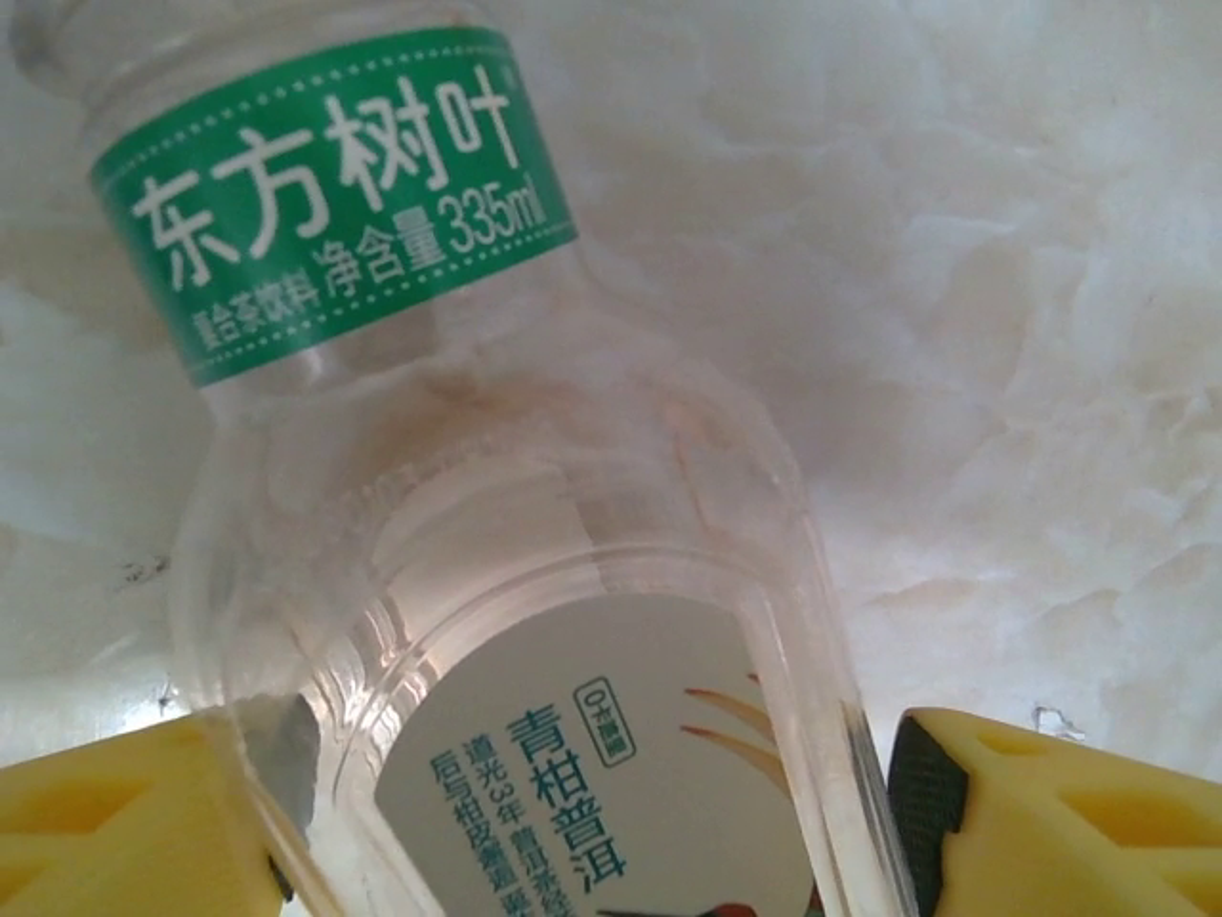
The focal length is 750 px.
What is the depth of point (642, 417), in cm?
11.6
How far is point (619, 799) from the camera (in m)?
0.069
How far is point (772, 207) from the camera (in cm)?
11.5
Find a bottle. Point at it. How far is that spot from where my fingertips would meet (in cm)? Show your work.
Where the fingertips would meet: pixel (604, 739), depth ≈ 9.4 cm
Bottle: pixel (587, 669), depth ≈ 6.9 cm
Forward = object depth - fingertip depth = 6.9 - 9.4 = -2.5 cm
Right of the fingertips ≈ -0.2 cm
Down from the fingertips ≈ -1.5 cm
Straight-line distance = sqrt(forward^2 + right^2 + down^2) = sqrt((-2.5)^2 + (-0.2)^2 + (-1.5)^2) = 2.9 cm
